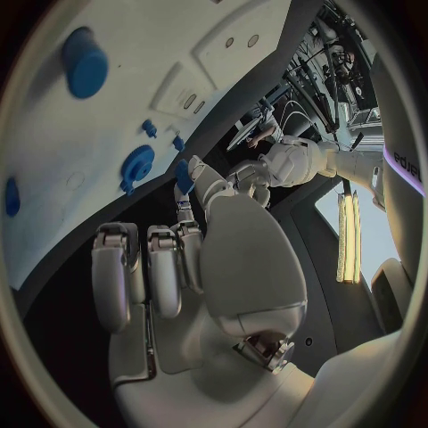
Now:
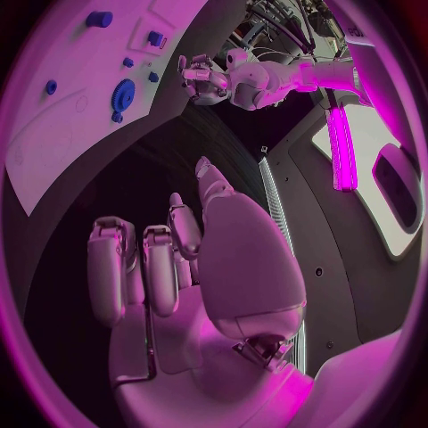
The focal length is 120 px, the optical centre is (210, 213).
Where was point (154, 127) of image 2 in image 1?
[167, 180]
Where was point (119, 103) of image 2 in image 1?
[132, 175]
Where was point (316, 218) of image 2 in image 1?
[311, 285]
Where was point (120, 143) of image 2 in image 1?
[128, 200]
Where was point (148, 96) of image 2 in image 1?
[168, 158]
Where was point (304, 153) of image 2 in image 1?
[306, 217]
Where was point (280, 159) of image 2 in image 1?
[281, 217]
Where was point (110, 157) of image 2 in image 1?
[114, 214]
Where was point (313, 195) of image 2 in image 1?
[311, 261]
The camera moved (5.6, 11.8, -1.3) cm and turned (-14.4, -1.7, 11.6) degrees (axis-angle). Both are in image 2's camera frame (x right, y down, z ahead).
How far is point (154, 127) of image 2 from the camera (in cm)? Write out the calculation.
Match in image 1: (167, 180)
Lens distortion: too large to triangulate
Depth ≈ 44.5 cm
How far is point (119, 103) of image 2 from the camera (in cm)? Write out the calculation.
Match in image 1: (132, 175)
Lens distortion: too large to triangulate
Depth ≈ 16.3 cm
